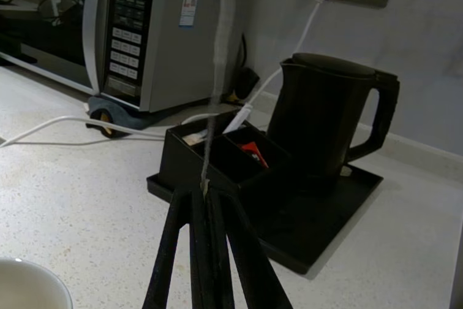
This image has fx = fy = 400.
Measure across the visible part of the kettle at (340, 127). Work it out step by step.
Actual size ≈ 18.0 cm
Opposite edges: (272, 113), (384, 137)
Apparent size = √((384 − 272)² + (137 − 113)²) = 115 px
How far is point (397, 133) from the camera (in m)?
0.831
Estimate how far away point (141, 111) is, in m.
0.722
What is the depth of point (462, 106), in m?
0.754
